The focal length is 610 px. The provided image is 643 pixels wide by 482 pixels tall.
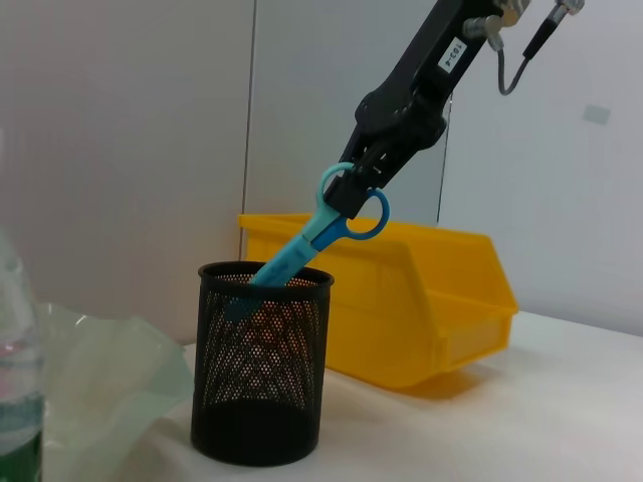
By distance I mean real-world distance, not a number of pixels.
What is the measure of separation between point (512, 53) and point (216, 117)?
1.568 ft

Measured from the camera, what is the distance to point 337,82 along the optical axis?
67.2 cm

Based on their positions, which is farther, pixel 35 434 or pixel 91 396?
pixel 91 396

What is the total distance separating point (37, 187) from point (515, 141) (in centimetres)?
62.6

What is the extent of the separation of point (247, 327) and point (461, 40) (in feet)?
0.644

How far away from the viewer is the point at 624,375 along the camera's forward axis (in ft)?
1.889

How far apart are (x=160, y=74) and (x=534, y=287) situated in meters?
0.573

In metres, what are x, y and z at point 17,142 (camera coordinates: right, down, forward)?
(-0.199, -0.068, 0.414)

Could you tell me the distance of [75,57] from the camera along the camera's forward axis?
438 millimetres

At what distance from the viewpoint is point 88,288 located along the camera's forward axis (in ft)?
1.544

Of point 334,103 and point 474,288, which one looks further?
point 334,103

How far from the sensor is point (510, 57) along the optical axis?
83.3 cm

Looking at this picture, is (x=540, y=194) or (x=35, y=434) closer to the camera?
(x=35, y=434)

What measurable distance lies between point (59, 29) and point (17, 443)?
0.333 m

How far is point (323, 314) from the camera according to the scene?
1.173 feet

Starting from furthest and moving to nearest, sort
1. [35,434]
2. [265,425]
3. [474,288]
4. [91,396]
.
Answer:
[474,288]
[91,396]
[265,425]
[35,434]

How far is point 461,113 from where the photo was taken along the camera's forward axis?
2.875 ft

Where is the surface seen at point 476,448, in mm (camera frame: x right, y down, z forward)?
(104, 131, 395)

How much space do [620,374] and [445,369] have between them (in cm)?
23.0

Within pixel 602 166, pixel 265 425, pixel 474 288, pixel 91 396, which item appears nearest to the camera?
pixel 265 425

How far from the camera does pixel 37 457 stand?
0.193 m

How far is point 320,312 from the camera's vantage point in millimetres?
354

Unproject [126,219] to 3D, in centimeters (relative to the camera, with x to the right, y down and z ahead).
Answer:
(-14.9, -1.9, 48.8)
